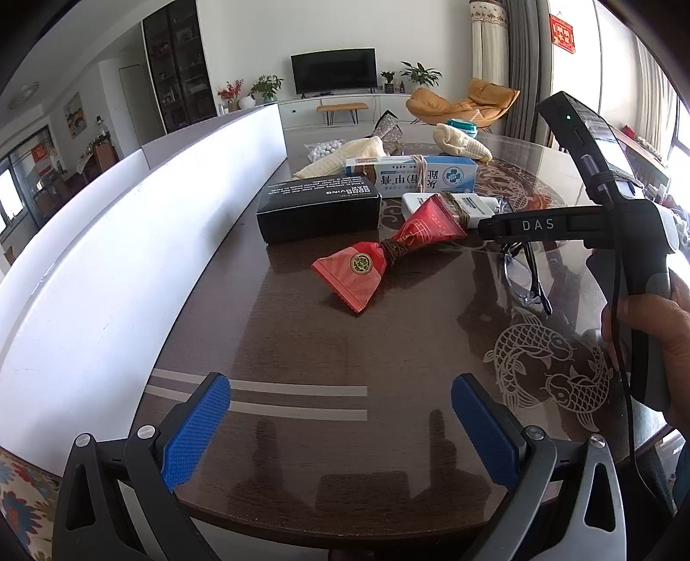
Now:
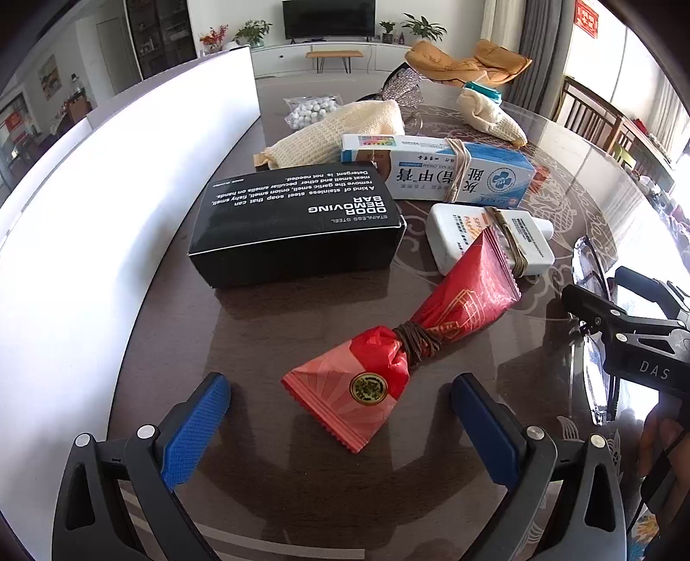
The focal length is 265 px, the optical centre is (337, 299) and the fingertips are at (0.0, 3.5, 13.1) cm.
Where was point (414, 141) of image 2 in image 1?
[390, 158]
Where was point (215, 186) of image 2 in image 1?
[269, 187]
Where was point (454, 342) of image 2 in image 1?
[414, 250]
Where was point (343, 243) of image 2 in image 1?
[346, 210]
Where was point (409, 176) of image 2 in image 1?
[388, 180]
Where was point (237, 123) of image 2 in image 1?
[272, 160]
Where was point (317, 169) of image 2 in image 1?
[330, 177]
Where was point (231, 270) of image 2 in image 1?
[280, 227]
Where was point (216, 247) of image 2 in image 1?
[274, 210]
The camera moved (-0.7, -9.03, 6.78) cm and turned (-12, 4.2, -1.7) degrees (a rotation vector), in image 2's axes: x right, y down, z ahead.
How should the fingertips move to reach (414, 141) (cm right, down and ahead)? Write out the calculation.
In image 1: (390, 158)
Lens distortion: noticeable, but triangulation still works here
Corrected for the turn = (390, 158) rotated by (12, -4.2, 1.7) degrees = (382, 81)
Disparity in y = 81 − 141 = -60 px
Pixels from centre = 81 − 299 = -218 px
Depth = (focal length × move down − pixels from centre × move ahead) / disparity = (265 × (-9.03) − (-218) × 6.78) / (-60) = (-2392.95 − (-1478.04)) / (-60) = -914.91 / (-60) = 15.2 cm
Right of the camera ≈ 5.2 cm
Down from the camera ≈ -10.7 cm
From the fingertips = (right, down, depth) − fingertips = (5.2, -10.7, 15.2) − (0.0, 3.5, 13.1) = (5.2, -14.2, 2.1) cm
Between the fingers? no
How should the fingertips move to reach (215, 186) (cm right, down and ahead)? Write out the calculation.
In image 1: (269, 187)
Lens distortion: noticeable, but triangulation still works here
Corrected for the turn = (269, 187) rotated by (12, -4.2, 1.7) degrees = (243, 108)
Disparity in y = 108 − 186 = -78 px
Pixels from centre = 108 − 299 = -191 px
Depth = (focal length × move down − pixels from centre × move ahead) / disparity = (265 × (-9.03) − (-191) × 6.78) / (-78) = (-2392.95 − (-1294.98)) / (-78) = -1097.97 / (-78) = 14.1 cm
Right of the camera ≈ -7.6 cm
Down from the camera ≈ -7.0 cm
From the fingertips = (right, down, depth) − fingertips = (-7.6, -7.0, 14.1) − (0.0, 3.5, 13.1) = (-7.6, -10.5, 1.0) cm
Between the fingers? no
